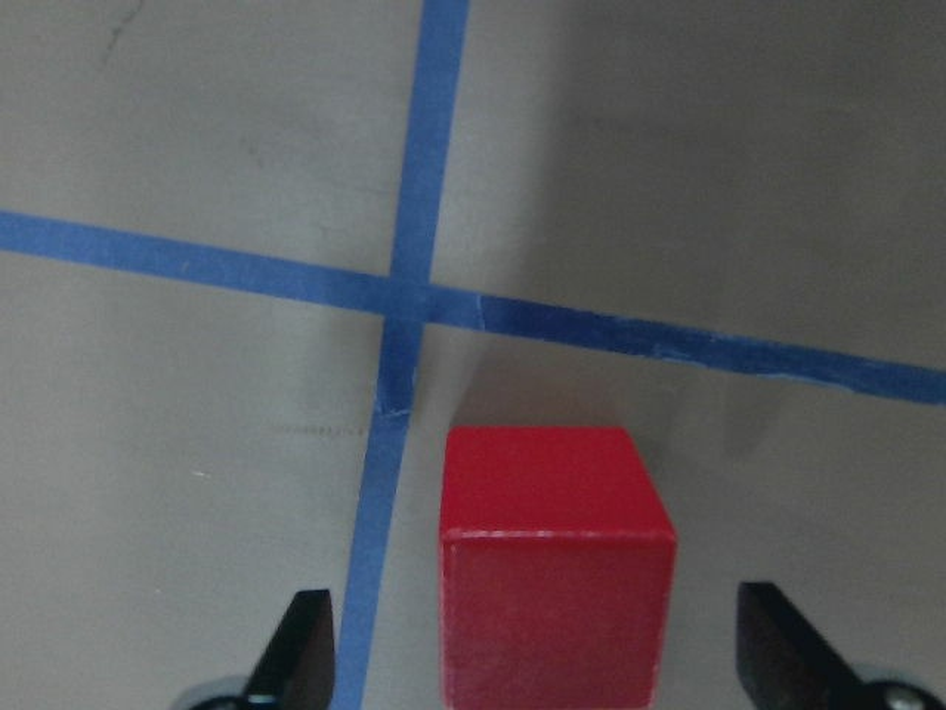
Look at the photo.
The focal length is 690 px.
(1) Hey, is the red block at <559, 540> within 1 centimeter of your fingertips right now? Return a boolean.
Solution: False
